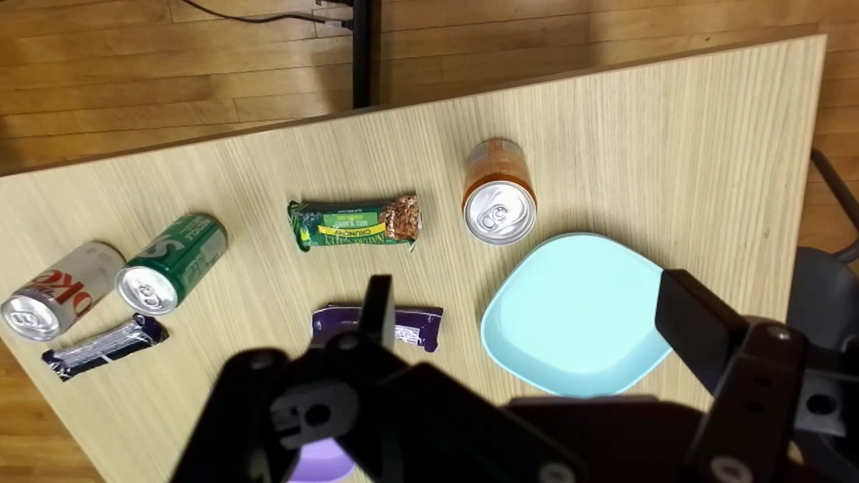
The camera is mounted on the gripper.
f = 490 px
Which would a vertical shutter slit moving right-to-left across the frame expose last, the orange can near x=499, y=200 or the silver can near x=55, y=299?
The silver can
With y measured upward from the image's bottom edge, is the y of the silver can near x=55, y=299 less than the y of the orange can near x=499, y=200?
Yes
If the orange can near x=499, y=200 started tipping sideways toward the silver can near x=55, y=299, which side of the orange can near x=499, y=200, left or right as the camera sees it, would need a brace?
Left
